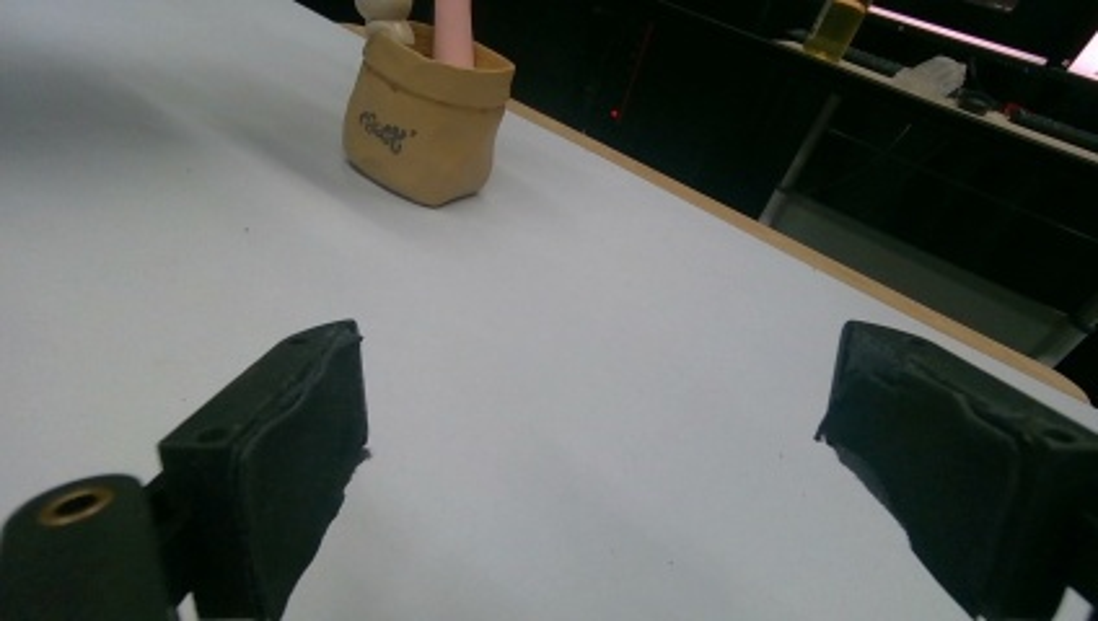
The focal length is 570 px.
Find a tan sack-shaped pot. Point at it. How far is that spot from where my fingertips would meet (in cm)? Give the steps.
Where the fingertips would meet: pixel (592, 343), depth: about 11.2 cm
Tan sack-shaped pot: pixel (425, 107), depth: about 27.8 cm
Ahead = object depth - fingertip depth = 27.8 - 11.2 = 16.6 cm
Right of the fingertips: about -6.9 cm
Down from the fingertips: about -10.7 cm
Total distance = sqrt(ahead^2 + right^2 + down^2) = sqrt(16.6^2 + (-6.9)^2 + (-10.7)^2) = 20.9 cm
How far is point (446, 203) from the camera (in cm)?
31.6
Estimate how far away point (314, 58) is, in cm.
46.5
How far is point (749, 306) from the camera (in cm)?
32.1
